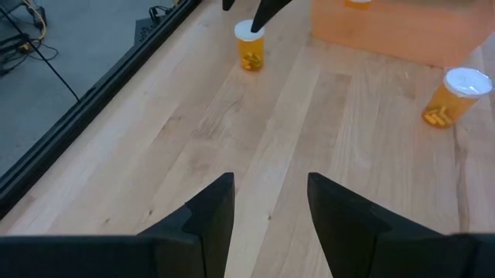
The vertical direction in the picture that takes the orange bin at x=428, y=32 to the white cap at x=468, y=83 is down.
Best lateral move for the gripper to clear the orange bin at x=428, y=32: left.
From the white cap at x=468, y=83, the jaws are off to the left as seen in the photo.
